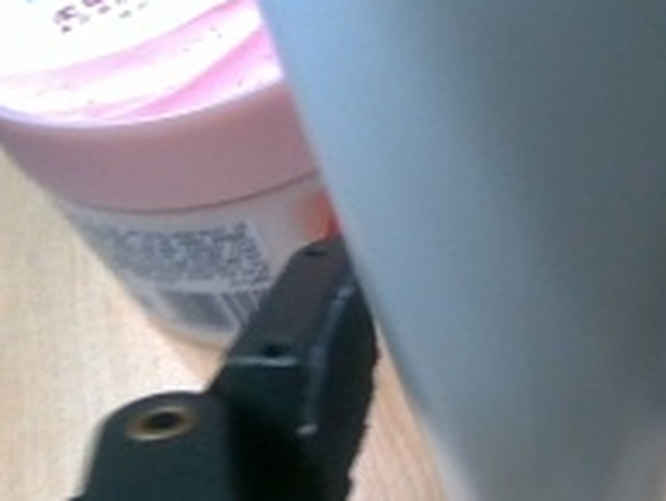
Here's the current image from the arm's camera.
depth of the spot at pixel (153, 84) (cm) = 12.9
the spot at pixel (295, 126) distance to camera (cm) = 12.9
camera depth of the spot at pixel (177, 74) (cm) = 12.9
